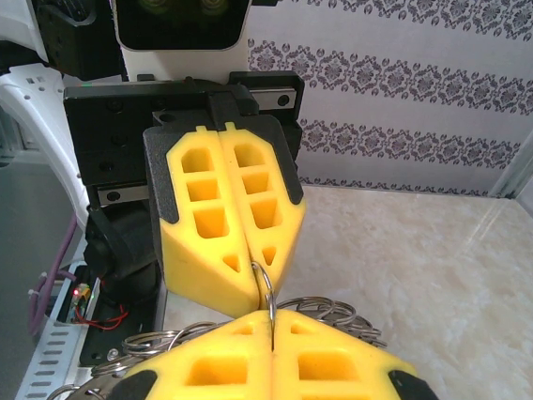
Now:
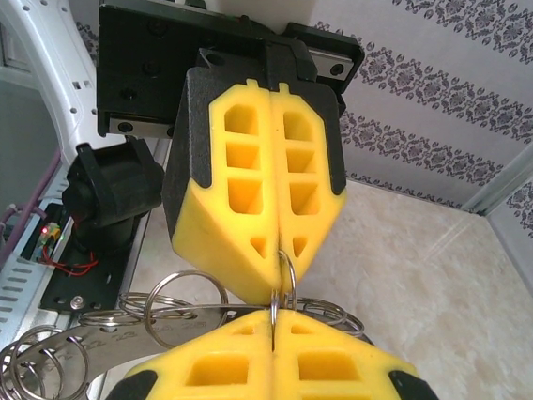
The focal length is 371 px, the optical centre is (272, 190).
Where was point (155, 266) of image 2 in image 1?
[183, 308]
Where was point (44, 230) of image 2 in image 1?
[75, 292]
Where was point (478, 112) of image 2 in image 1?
[478, 96]
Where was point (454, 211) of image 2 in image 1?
[481, 200]
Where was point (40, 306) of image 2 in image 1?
[80, 365]
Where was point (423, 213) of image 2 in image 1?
[447, 208]
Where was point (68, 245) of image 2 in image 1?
[99, 302]
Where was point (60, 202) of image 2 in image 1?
[85, 262]
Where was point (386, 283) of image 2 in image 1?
[419, 285]
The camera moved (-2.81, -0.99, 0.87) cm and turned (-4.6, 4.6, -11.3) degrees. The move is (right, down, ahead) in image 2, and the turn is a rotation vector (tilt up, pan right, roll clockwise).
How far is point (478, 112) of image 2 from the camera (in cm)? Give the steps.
Match in image 1: (478, 96)
Lens distortion: small
Without the rotation = (478, 96) rotated by (4.6, -4.6, 11.3) degrees = (461, 107)
Shift in x = 461 − 478 = -17 px
Pixels from centre = 461 − 272 = 189 px
Depth = (focal length × move right − pixels from centre × move ahead) ÷ shift = (371 × (-2.81) − 189 × 0.87) ÷ (-17) = (-1042.51 − 164.43) ÷ (-17) = -1206.94 ÷ (-17) = 71.0 cm
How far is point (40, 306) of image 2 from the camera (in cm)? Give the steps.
Match in image 1: (80, 365)
Lens distortion: small
Without the rotation = (80, 365) rotated by (4.6, -4.6, 11.3) degrees = (18, 294)
Shift in x = 18 − 40 = -22 px
Pixels from centre = 18 − 272 = -254 px
Depth = (focal length × move right − pixels from centre × move ahead) ÷ shift = (371 × (-2.81) − (-254) × 0.87) ÷ (-22) = (-1042.51 − (-220.98)) ÷ (-22) = -821.53 ÷ (-22) = 37.3 cm
